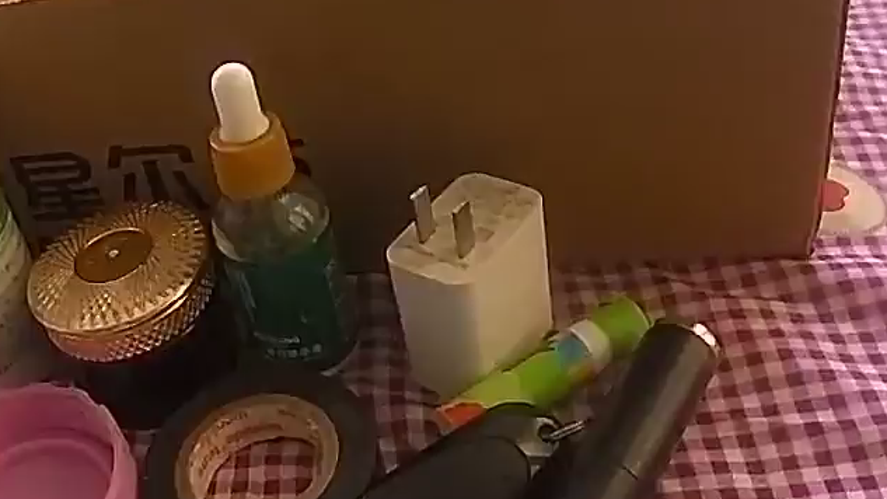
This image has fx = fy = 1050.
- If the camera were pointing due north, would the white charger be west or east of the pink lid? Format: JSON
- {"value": "east"}
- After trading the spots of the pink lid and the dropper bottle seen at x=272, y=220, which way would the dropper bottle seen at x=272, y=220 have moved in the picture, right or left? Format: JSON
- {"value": "left"}
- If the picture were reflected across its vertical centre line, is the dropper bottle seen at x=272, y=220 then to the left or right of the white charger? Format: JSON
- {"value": "right"}
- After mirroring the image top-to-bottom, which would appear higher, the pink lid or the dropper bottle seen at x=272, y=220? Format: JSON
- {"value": "the pink lid"}
